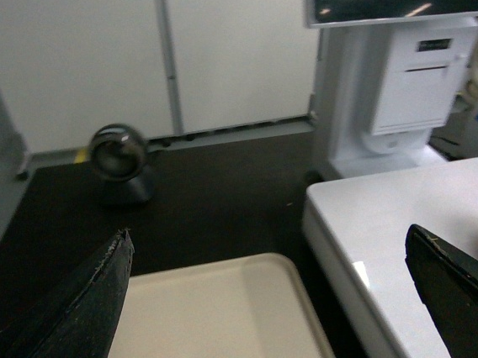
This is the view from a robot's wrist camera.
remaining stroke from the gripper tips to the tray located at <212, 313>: 0.181 metres
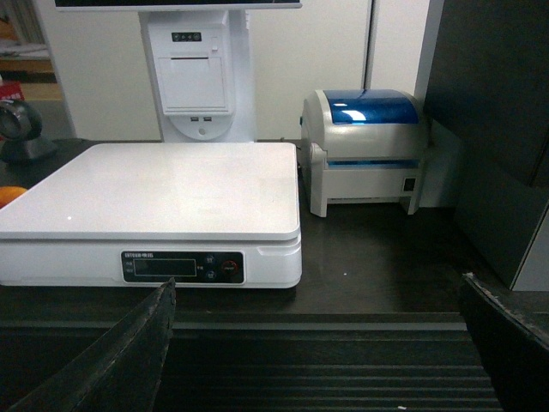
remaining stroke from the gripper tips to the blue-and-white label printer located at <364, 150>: 0.400 metres
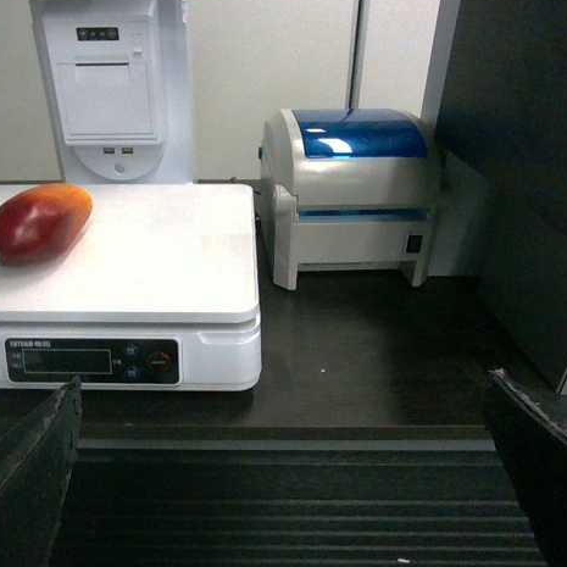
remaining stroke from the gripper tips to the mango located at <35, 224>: 0.282 metres
